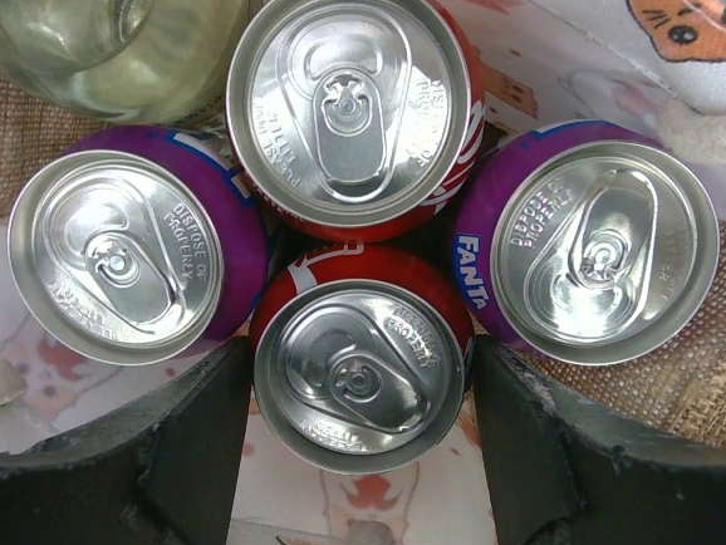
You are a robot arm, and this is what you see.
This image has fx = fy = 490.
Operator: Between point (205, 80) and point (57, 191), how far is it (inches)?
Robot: Roughly 1.7 inches in a straight line.
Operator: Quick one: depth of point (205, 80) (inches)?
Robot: The camera is 4.7 inches from point (205, 80).
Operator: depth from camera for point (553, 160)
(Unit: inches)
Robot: 4.4 inches.
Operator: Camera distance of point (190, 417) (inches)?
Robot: It's roughly 3.6 inches from the lens.
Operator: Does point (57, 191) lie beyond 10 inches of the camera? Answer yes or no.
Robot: No
